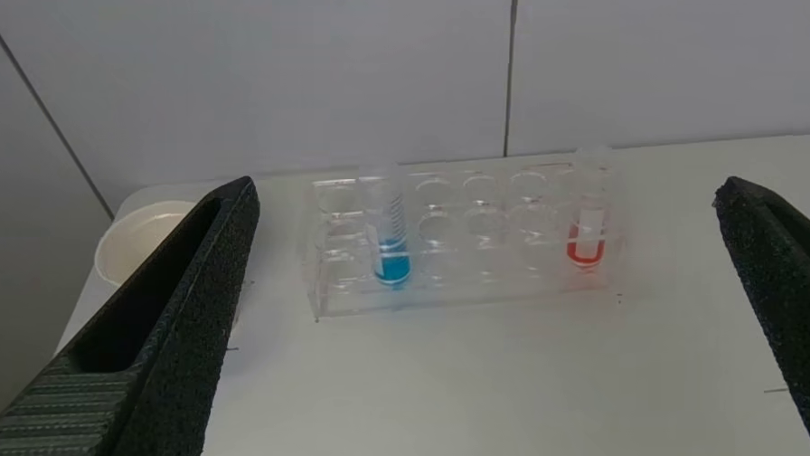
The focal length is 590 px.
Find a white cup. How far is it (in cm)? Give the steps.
Position in the image: (138, 232)
Edge pixels: (98, 274), (166, 201)
Size in the image = √((166 - 98)² + (274 - 201)²) = 100 px
Actual size ≈ 7.0 cm
Distance = focal length × actual size / size in the image = 590 × 7.0 / 100 = 41.3 cm
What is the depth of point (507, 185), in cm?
52.8
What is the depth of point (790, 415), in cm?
39.1
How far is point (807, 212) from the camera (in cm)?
53.1
